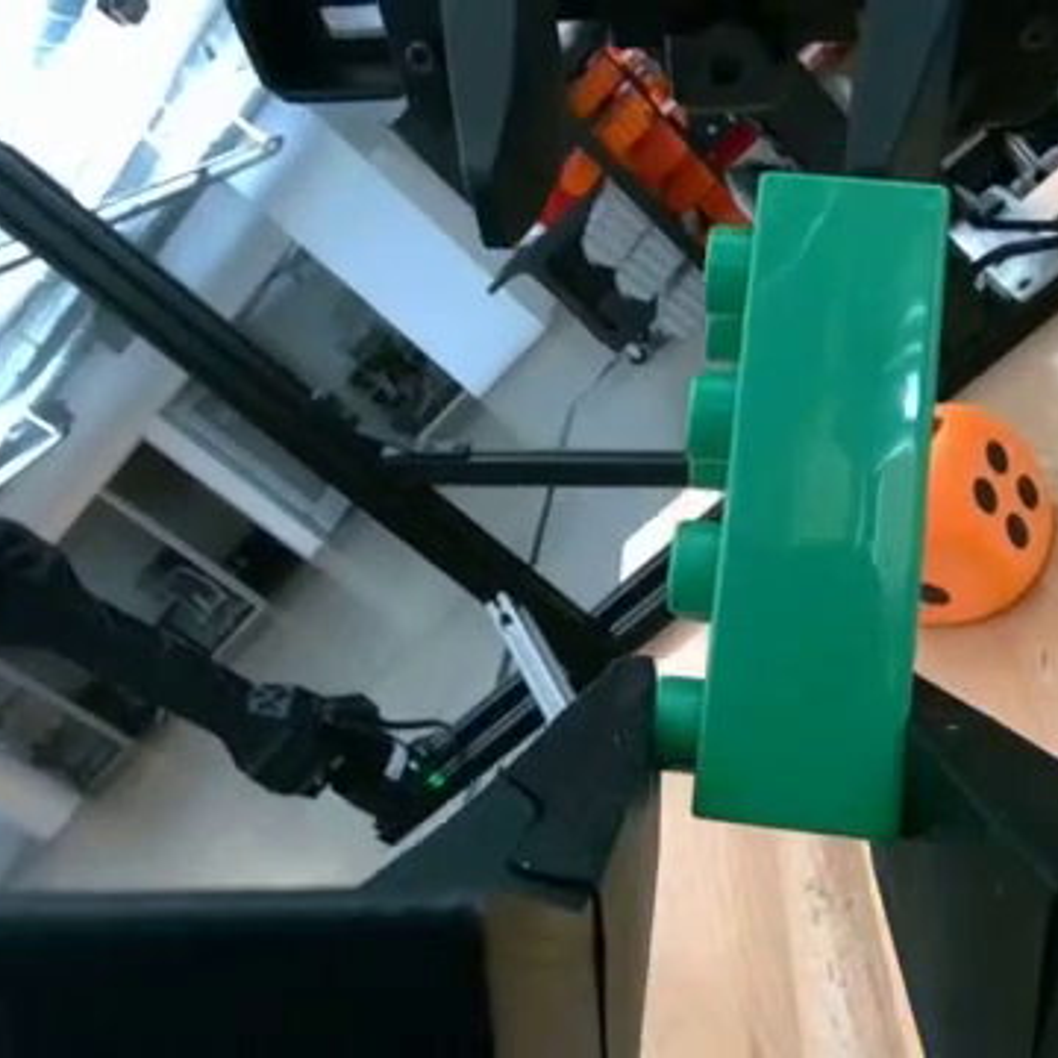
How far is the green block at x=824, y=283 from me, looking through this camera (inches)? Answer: 4 in
